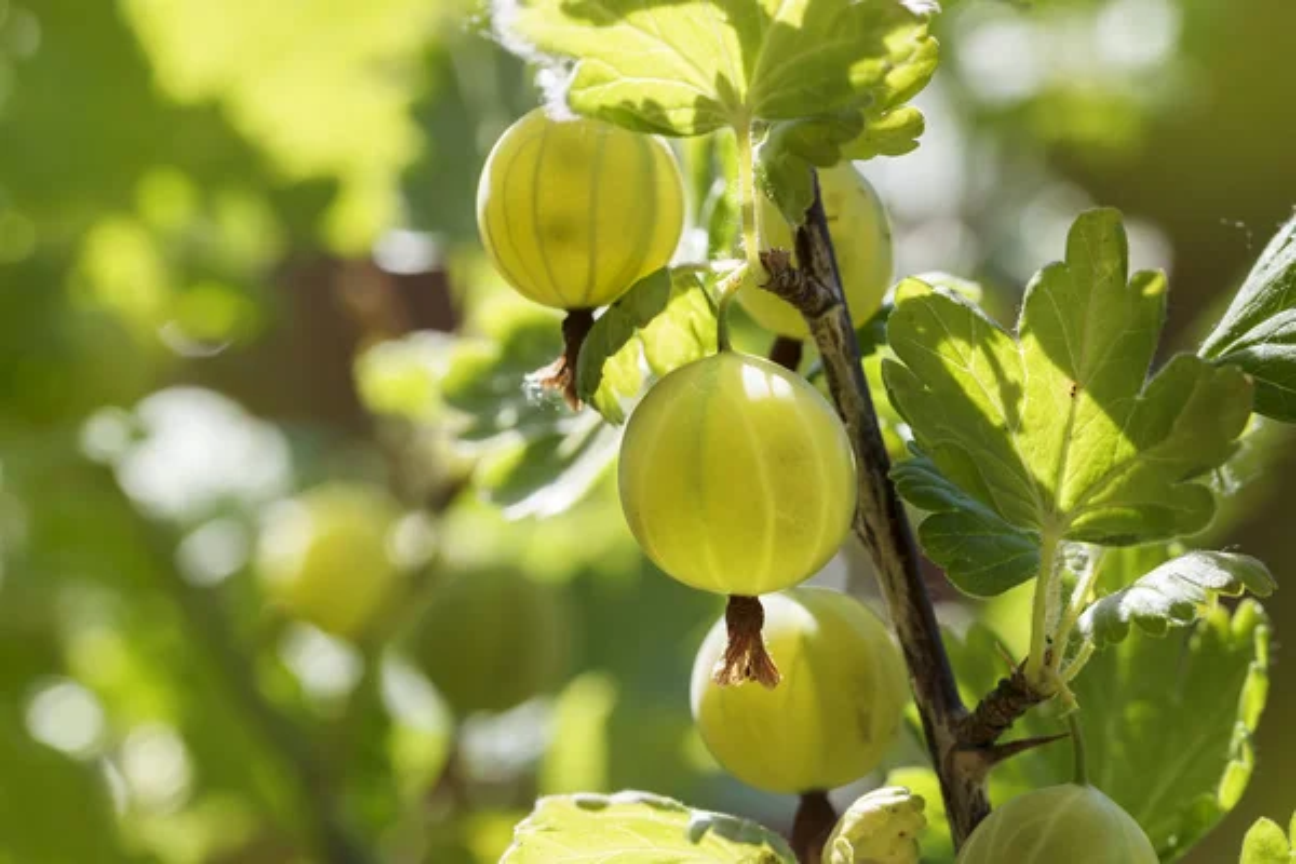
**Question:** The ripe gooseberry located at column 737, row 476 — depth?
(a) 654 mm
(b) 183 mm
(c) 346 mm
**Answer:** b

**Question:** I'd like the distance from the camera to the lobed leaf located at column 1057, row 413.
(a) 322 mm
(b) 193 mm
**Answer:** b

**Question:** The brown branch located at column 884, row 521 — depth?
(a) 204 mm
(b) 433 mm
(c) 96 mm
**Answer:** a

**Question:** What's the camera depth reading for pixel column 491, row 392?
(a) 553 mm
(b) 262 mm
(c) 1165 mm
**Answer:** b

